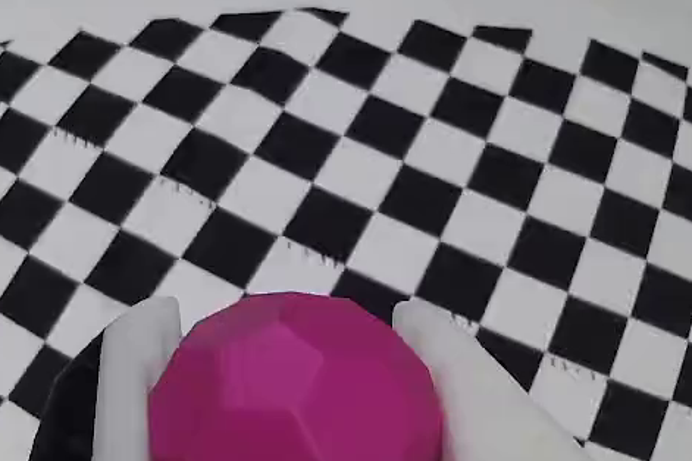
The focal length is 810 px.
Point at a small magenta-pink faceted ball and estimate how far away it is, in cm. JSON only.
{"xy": [296, 411], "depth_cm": 7.5}
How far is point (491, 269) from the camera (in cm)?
22.0
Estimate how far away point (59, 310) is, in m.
0.207
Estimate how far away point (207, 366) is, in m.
0.082
